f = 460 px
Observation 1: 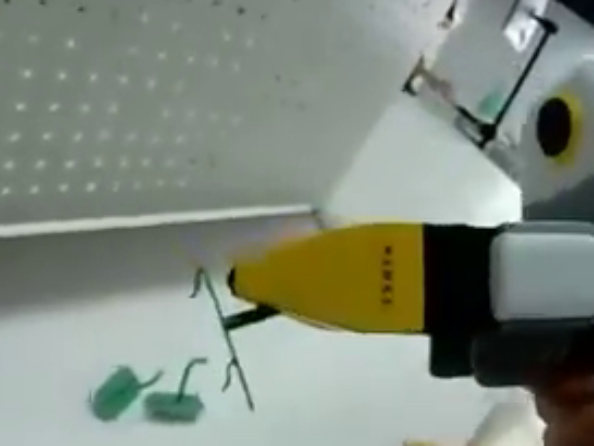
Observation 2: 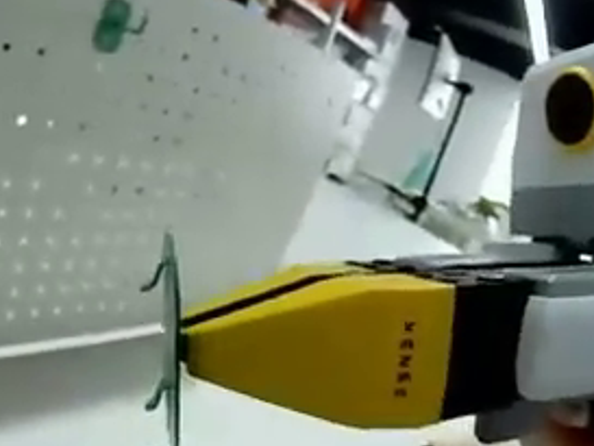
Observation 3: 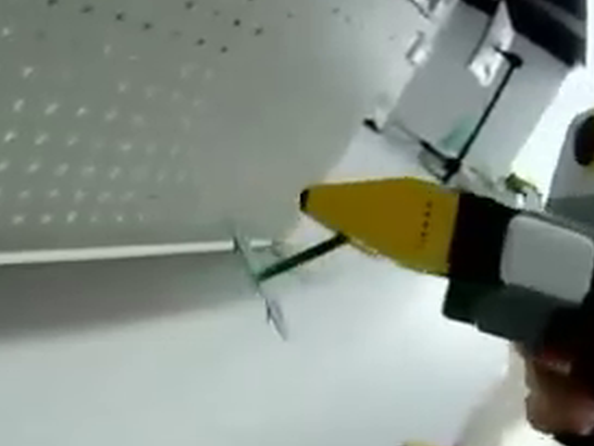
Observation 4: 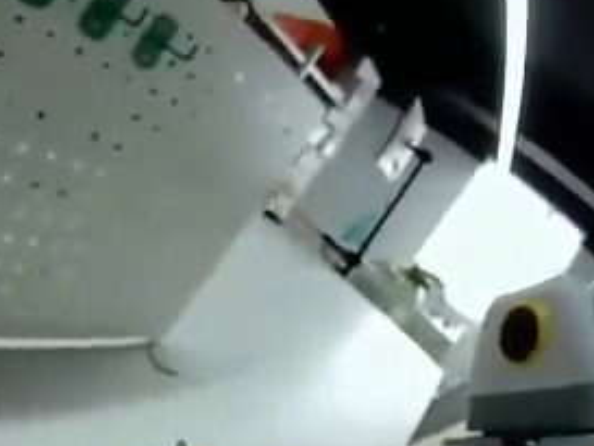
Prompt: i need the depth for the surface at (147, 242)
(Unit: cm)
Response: 44.2 centimeters or so.

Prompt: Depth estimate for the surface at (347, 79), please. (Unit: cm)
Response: It's 477.9 centimeters away.

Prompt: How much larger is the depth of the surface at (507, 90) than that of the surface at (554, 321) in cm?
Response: Roughly 343.6 centimeters.

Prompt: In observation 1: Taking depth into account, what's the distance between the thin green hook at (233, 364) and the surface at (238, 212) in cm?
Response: Around 21.9 centimeters.

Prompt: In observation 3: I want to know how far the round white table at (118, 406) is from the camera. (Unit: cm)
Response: I'd say 30.6 centimeters.

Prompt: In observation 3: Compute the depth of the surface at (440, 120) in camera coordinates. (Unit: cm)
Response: Approximately 499.9 centimeters.

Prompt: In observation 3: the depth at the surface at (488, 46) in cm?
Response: It's 198.5 centimeters away.

